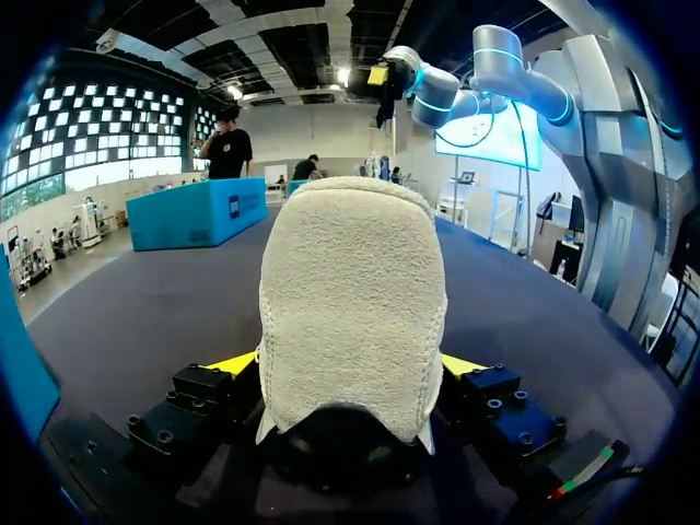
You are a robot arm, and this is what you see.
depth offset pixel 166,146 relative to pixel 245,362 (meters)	4.191
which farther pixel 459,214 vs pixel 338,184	pixel 459,214
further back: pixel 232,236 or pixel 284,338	pixel 232,236
